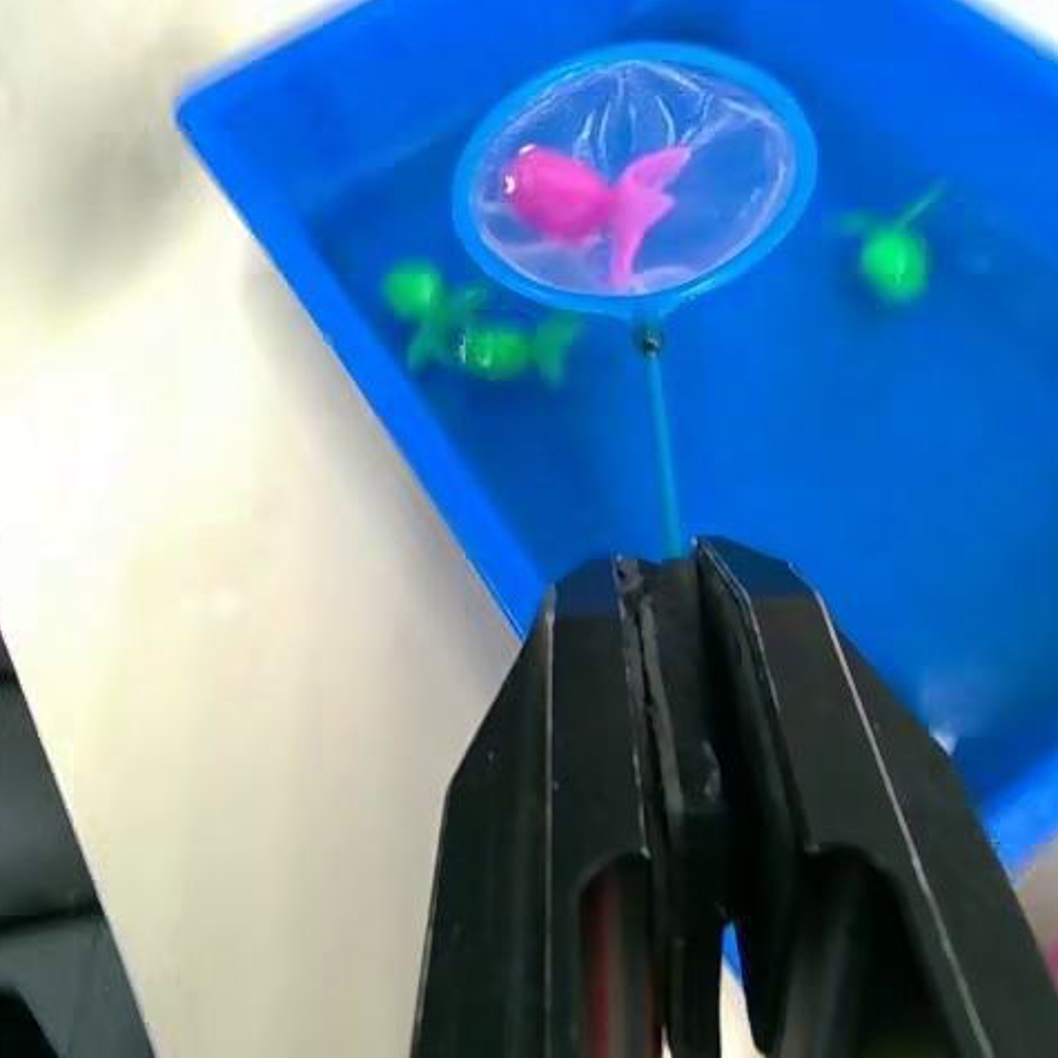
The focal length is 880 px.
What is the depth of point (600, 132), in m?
0.187
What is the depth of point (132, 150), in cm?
35.1
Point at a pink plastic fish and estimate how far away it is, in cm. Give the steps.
Location: (589, 197)
Edge pixels: (527, 146), (656, 221)
Size in the image = √((656 - 527)² + (221 - 146)²) = 149 px
True size ≈ 3.2 cm
Distance from the camera = focal length · true size / size in the image = 880 · 3.2 / 149 = 18.9 cm
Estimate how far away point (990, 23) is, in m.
0.222
